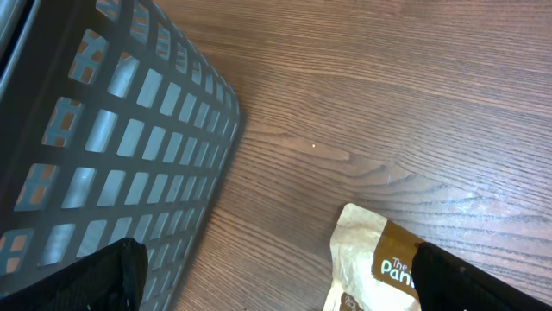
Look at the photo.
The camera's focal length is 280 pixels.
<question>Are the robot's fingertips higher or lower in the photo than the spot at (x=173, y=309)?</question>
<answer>higher</answer>
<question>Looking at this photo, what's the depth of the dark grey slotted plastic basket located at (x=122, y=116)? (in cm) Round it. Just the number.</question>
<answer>17</answer>
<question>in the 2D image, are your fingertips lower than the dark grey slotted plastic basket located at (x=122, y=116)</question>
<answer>yes</answer>
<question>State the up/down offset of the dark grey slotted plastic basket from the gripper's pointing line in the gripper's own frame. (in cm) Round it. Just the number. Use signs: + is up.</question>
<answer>2</answer>
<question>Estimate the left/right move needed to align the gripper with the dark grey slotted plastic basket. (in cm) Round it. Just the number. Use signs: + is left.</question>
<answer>10</answer>
